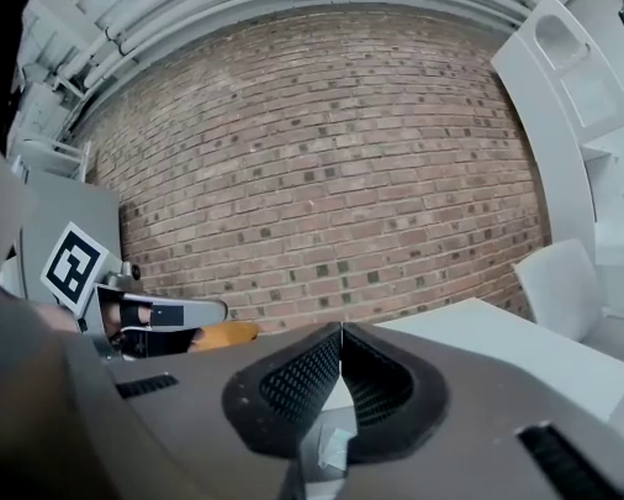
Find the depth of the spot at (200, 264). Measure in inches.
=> Approximately 29.1 inches.
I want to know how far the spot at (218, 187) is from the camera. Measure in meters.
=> The camera is 0.708 meters from the spot at (218, 187).
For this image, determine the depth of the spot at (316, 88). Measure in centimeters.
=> About 63.2 centimeters from the camera.
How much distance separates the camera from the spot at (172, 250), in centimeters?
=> Maybe 75.7 centimeters.
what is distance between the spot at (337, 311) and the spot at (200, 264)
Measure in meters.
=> About 0.584 meters apart.
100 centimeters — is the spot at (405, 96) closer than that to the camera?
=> yes
